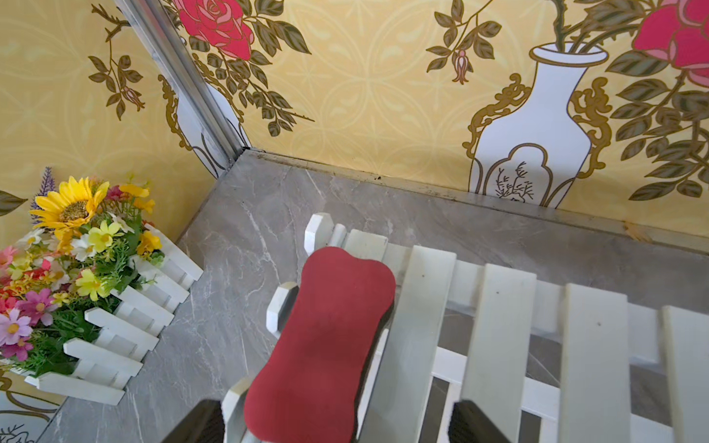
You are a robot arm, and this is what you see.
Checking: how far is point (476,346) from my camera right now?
12.6 cm.

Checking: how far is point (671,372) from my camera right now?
11.5 cm.

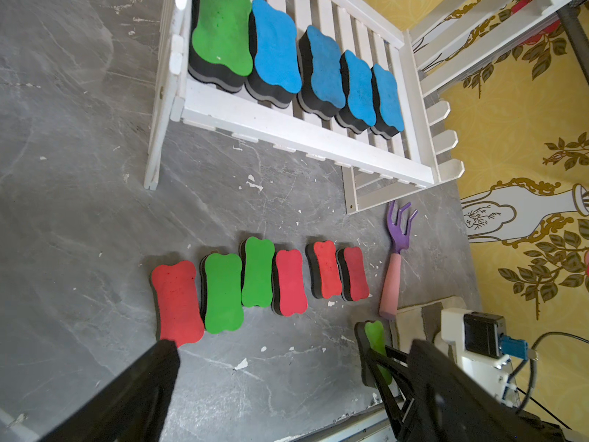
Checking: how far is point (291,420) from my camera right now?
28.3 cm.

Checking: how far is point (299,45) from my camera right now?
21.1 cm.

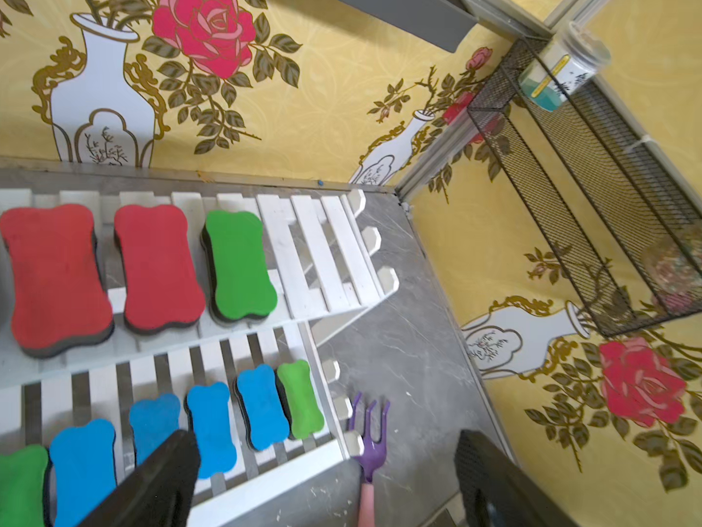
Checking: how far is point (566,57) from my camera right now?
50.2 cm.

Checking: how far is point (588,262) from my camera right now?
60.5 cm.

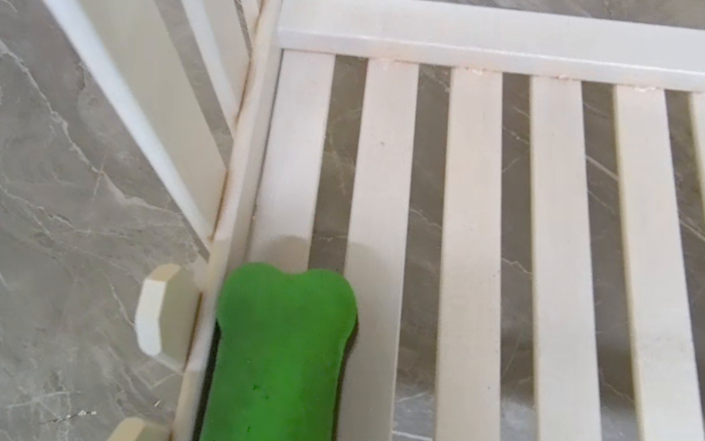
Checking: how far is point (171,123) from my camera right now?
12.1 cm.

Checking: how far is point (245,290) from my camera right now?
14.7 cm.

